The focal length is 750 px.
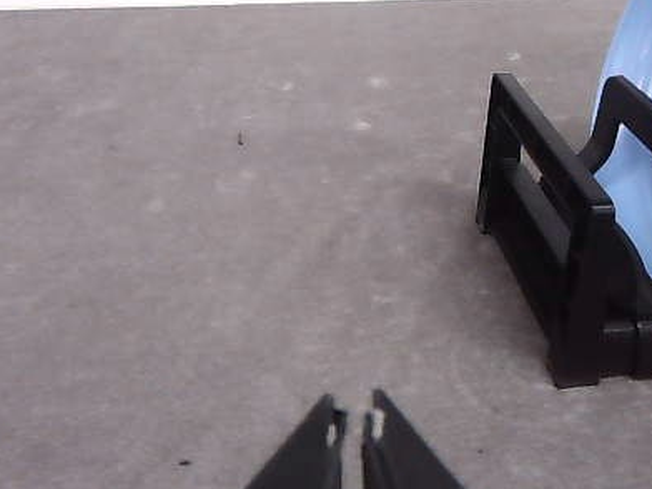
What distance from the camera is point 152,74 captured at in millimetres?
559

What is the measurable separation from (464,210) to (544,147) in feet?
0.35

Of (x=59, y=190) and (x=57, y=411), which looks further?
(x=59, y=190)

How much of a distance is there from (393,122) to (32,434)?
11.58 inches

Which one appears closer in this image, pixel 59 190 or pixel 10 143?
pixel 59 190

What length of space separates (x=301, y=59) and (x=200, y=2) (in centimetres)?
17.3

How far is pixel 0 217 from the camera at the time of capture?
396 mm

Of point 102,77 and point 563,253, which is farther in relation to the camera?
point 102,77

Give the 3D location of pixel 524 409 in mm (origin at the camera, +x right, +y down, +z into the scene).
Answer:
(72, 60, 274)

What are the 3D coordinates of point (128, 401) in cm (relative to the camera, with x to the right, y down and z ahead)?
(-7.3, 5.8, 28.4)

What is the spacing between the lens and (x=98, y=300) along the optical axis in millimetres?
335

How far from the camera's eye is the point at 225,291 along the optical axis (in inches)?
13.29

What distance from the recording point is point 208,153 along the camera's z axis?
45.1cm

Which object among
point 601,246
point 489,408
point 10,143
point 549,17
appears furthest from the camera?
point 549,17

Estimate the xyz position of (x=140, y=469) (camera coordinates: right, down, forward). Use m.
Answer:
(-0.062, 0.076, 0.257)

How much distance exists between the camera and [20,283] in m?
0.35

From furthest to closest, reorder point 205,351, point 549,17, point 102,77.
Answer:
1. point 549,17
2. point 102,77
3. point 205,351

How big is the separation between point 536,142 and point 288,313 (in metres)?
0.12

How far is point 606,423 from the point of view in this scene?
267 millimetres

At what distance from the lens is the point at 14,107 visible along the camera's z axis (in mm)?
514

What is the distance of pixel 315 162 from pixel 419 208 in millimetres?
78

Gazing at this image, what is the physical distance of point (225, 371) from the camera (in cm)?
29.6

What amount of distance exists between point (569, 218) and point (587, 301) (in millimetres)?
31
